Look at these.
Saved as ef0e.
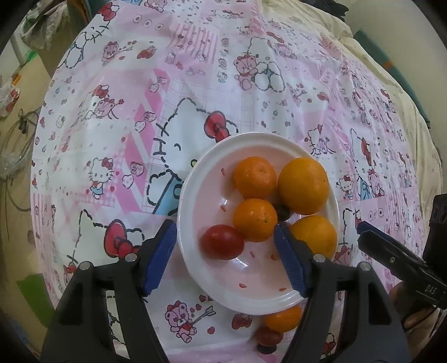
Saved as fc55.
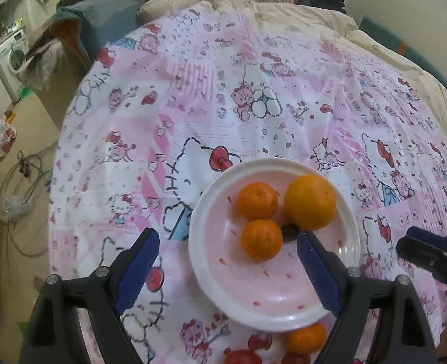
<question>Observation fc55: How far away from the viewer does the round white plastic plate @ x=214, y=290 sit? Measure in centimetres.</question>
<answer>16.3</answer>
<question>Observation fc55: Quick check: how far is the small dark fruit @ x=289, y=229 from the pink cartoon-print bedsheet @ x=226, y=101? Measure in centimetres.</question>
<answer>22.3</answer>
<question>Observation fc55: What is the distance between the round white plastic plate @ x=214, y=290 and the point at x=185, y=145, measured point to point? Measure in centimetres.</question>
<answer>18.0</answer>
